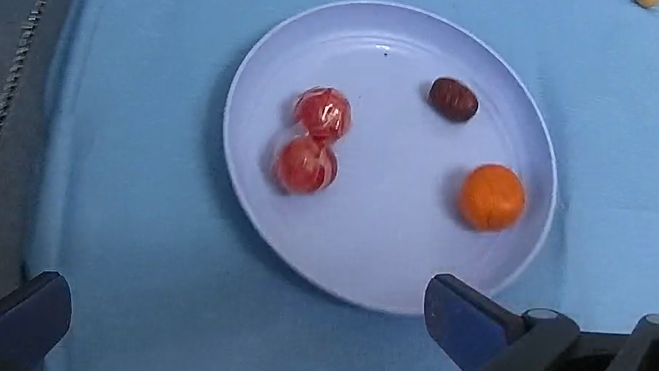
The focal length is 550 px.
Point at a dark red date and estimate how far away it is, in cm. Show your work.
Position in the image: (452, 98)
Edge pixels: (433, 81), (471, 118)
Size in pixels = sqrt((471 - 433)**2 + (118 - 81)**2) = 53 px
True size ~ 3.3 cm
Distance = focal length * true size / size in pixels = 550 * 3.3 / 53 = 34.2 cm
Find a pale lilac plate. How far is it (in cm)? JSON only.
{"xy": [385, 38], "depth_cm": 33.9}
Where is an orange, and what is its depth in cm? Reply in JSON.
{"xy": [491, 197], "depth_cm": 27.3}
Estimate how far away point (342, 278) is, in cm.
26.7
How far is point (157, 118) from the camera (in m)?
0.307
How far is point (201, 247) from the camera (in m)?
0.274
